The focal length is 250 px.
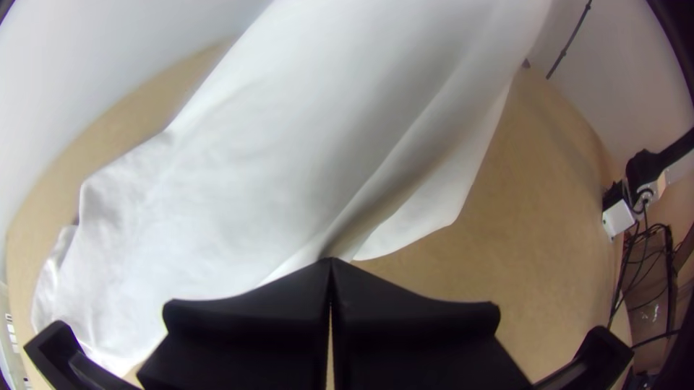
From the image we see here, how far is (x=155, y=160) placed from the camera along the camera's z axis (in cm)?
21.8

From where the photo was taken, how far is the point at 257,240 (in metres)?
0.188

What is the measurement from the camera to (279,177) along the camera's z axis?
0.213 metres

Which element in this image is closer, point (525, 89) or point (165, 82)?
point (165, 82)

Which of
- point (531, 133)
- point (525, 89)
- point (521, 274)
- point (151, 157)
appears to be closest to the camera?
point (521, 274)

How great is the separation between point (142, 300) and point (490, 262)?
0.314 meters

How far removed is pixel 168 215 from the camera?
0.194m

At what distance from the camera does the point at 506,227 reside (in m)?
0.206

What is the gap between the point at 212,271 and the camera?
0.576 feet

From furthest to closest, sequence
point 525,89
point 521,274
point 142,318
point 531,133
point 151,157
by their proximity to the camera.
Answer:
point 525,89
point 531,133
point 151,157
point 521,274
point 142,318

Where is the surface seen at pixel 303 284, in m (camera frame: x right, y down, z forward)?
(-0.008, 0.026, 0.073)

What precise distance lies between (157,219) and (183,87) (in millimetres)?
198

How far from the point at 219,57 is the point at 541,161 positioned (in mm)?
497

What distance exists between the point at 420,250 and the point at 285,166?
136 mm

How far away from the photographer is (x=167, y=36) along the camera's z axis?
326mm

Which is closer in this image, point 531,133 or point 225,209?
point 225,209

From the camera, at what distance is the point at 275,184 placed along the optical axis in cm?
21.0

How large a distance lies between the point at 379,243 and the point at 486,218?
11.6cm

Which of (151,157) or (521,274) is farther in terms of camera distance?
(151,157)

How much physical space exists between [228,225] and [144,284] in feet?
0.325

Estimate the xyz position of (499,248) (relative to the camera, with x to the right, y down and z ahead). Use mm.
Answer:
(163, 47, 196)

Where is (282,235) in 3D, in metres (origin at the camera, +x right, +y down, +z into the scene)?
(-0.037, 0.027, 0.191)

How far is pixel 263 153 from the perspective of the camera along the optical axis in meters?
0.223
